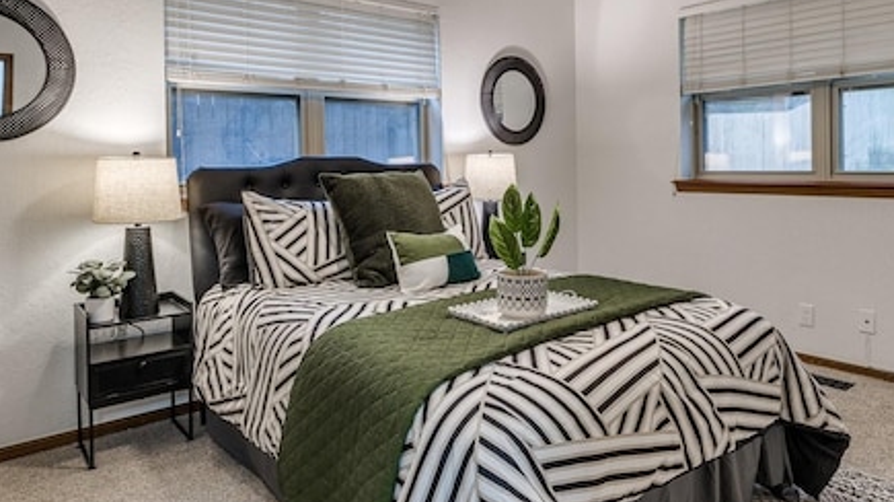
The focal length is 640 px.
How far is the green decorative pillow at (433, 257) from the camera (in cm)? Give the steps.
Endpoints: (392, 261), (476, 261)
True size ≈ 34.2 cm
Apparent size = 476 - 392 = 84 px
Depth = focal length * true size / apparent size = 640 * 34.2 / 84 = 260.6 cm
